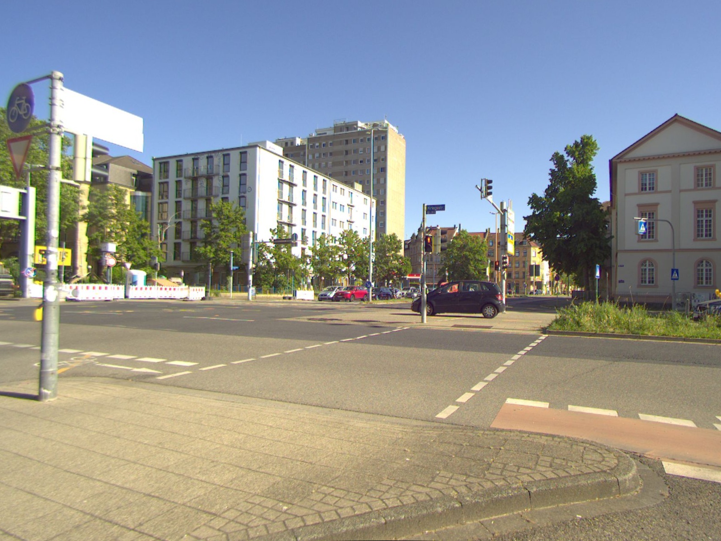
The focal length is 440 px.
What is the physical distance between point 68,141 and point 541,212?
151 feet

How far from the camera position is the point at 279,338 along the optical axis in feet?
33.5

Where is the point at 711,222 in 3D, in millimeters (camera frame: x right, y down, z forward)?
(28968, -3781, 34812)

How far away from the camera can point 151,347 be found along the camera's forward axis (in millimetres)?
8832

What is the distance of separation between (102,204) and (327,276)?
32.8m

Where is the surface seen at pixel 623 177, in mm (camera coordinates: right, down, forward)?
(23539, -8004, 38196)

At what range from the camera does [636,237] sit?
1477 inches

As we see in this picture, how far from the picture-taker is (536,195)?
4429cm

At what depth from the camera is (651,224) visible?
122 ft

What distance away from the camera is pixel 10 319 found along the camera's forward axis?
44.4 ft

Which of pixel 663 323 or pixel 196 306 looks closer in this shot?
pixel 663 323

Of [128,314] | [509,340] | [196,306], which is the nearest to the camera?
[509,340]

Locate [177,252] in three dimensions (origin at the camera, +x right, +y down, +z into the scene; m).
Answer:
(-26.14, -2.47, 65.57)

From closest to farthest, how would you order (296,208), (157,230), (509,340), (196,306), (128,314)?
(509,340)
(128,314)
(196,306)
(157,230)
(296,208)

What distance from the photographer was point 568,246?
38844mm

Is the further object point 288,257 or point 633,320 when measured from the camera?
point 288,257

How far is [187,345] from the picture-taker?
925 centimetres

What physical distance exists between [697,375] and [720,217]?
37.5m

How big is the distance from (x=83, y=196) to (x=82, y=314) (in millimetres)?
56926

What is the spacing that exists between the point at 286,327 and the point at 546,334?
7.07 metres

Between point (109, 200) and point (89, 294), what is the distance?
25.3 m

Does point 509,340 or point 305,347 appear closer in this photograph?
point 305,347

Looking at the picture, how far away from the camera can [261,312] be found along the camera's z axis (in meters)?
17.9
